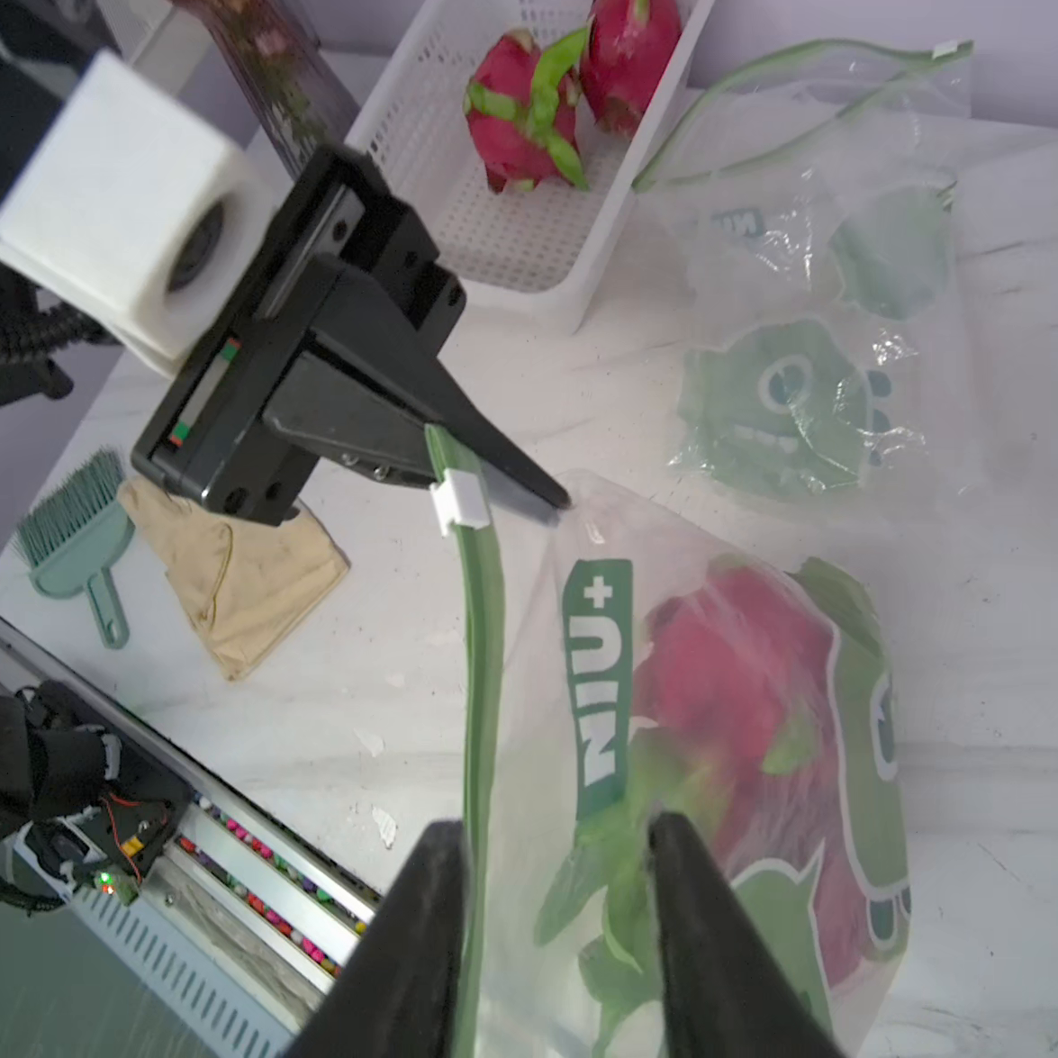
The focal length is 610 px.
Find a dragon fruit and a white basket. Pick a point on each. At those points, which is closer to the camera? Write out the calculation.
Dragon fruit: at (521, 92), depth ≈ 49.9 cm
White basket: at (528, 245), depth ≈ 57.2 cm
Comparison: 49.9 < 57.2
Closer: dragon fruit
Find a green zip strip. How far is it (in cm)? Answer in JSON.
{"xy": [480, 703], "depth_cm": 11.1}
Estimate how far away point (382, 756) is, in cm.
46.5
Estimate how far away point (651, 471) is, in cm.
48.1
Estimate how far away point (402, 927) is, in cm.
7.1
